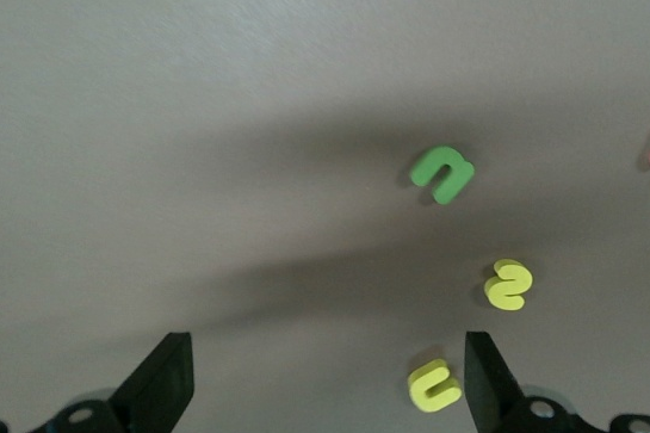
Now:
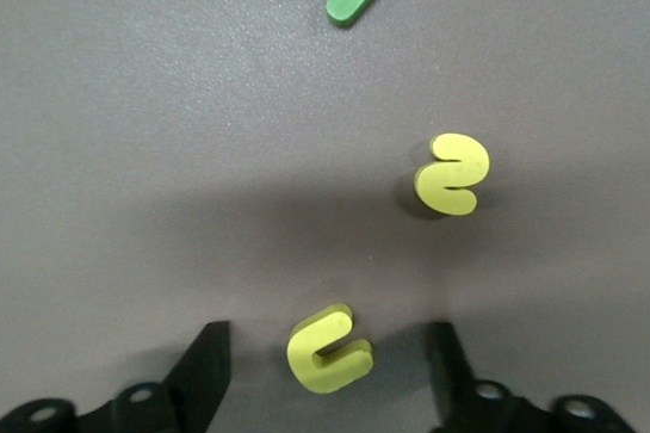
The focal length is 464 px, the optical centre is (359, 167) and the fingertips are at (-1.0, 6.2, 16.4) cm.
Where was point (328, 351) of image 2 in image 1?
[434, 388]
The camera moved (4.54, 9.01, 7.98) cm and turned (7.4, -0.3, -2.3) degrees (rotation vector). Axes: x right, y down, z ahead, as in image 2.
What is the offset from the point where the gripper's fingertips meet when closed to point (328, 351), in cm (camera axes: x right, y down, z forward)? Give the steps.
Match in image 1: (434, 388)
Lens distortion: small
With the camera's turn undone = (434, 388) rotated by (-7.4, 0.3, 2.3) degrees = (431, 470)
Parallax in y = 470 - 351 = 119 px
Pixels from centre = 470 - 167 = 303 px
Depth = (focal length · move down - pixels from centre · move ahead) / parallax = (464 · 9.01 - 303 · 7.98) / 119 = (4180.64 - 2417.94) / 119 = 1762.7 / 119 = 14.8 cm
Right of the camera = (x - centre x) · depth / focal length = (328 - 359) · 14.8 / 464 = -1.0 cm
Down from the camera = (y - centre y) · depth / focal length = (351 - 167) · 14.8 / 464 = 5.9 cm
Offset = (right, down, depth) - fingertips = (-1.0, 5.9, 14.8) - (-1.0, 6.2, 16.4) = (0.0, -0.3, -1.6) cm
If I closed now, would that point be between the fingertips? yes
